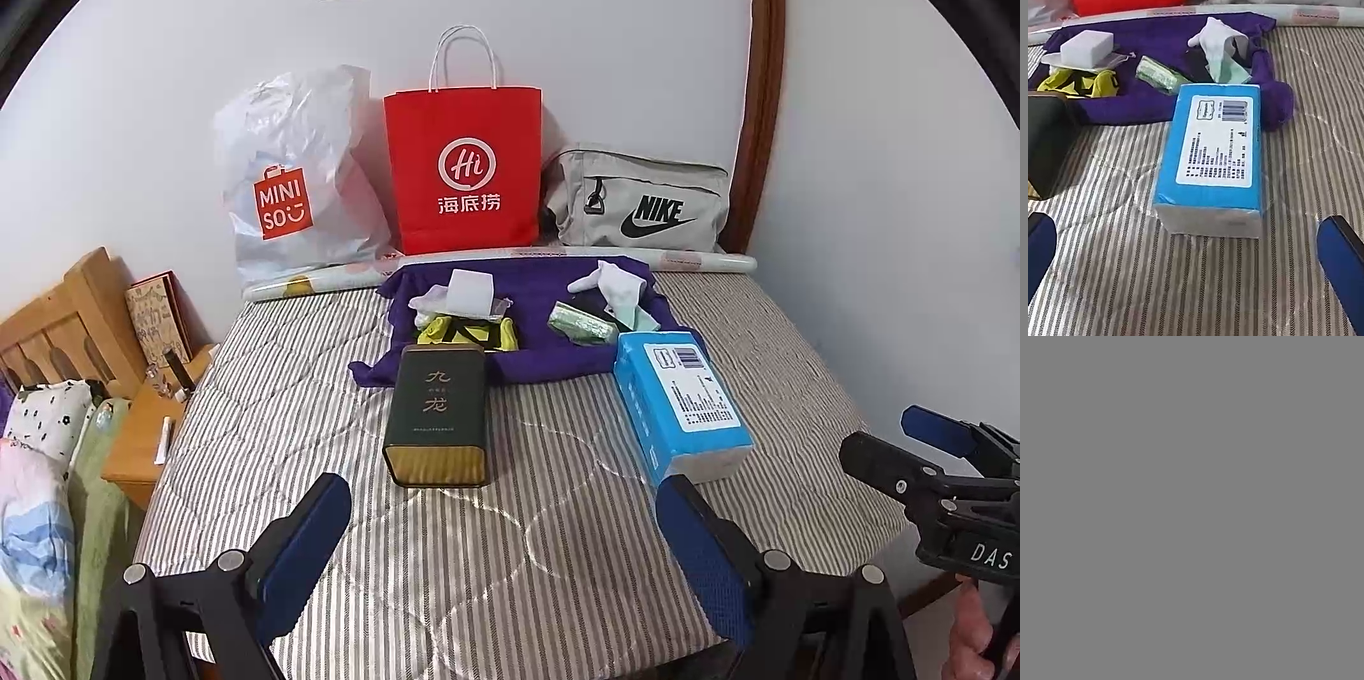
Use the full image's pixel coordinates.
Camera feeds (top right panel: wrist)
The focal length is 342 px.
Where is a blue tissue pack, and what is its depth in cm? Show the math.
Position in the image: (1217, 151)
Edges: (1161, 159), (1261, 161)
Apparent size = √((1261 - 1161)² + (161 - 159)²) = 100 px
Actual size ≈ 8.9 cm
Depth = focal length × actual size / apparent size = 342 × 8.9 / 100 = 30.4 cm
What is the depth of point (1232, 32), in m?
0.436
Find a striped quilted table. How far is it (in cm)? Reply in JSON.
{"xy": [1347, 134], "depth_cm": 37.9}
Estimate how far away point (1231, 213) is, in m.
0.270
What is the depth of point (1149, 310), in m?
0.265
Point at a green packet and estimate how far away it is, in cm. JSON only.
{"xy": [1161, 73], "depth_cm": 40.5}
